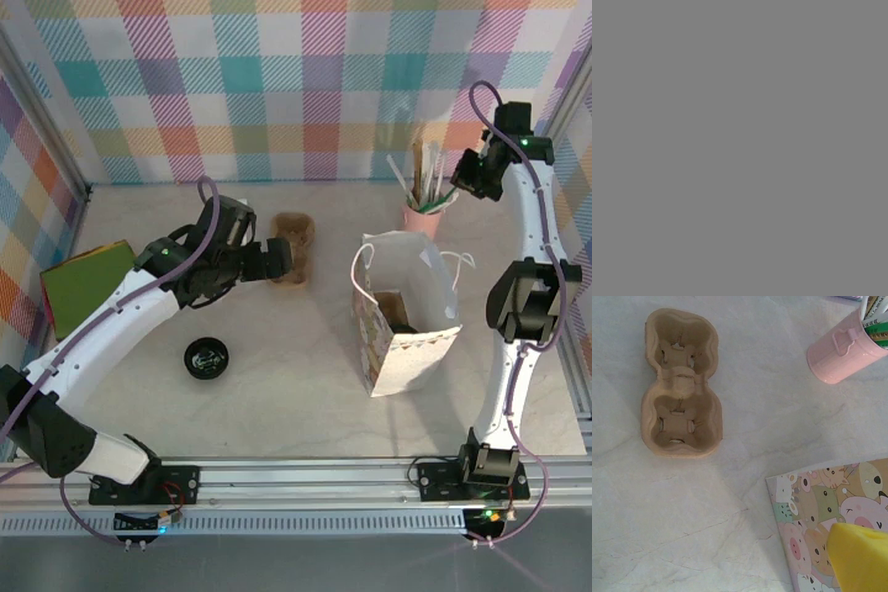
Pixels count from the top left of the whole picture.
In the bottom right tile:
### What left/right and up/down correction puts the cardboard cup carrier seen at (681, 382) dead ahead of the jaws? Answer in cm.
In the wrist camera view, aligning the jaws with the cardboard cup carrier seen at (681, 382) takes a move of 3.0 centimetres left and 0.7 centimetres up.

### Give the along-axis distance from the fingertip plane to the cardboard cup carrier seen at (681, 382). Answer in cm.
Counting only the direction the gripper points, the cardboard cup carrier seen at (681, 382) is ahead of the jaw tips by 25.2 centimetres.

